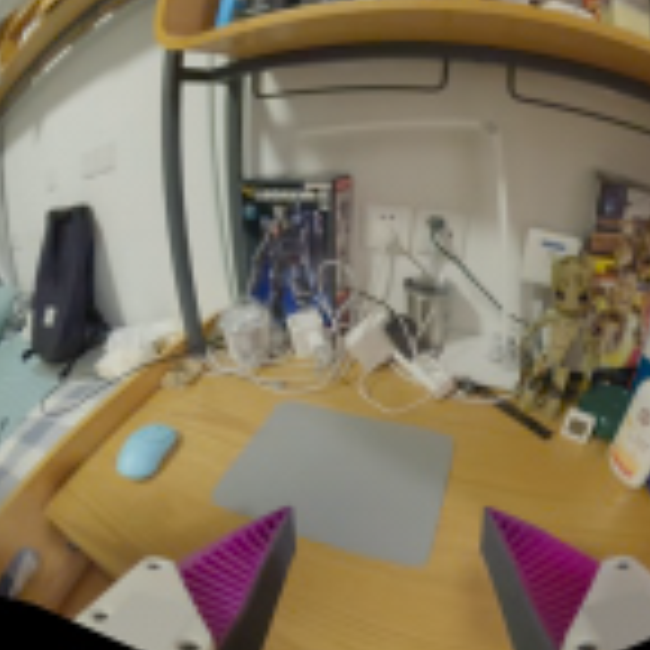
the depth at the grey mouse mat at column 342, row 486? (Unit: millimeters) Roughly 438 mm from the viewpoint.
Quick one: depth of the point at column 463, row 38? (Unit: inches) I'd say 14.9 in.
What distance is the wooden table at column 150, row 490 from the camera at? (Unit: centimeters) 43.8 cm.
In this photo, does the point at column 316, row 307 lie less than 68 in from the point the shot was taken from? yep
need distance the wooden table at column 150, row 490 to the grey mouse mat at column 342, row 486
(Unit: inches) approx 9.9 in
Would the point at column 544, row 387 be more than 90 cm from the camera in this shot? nope
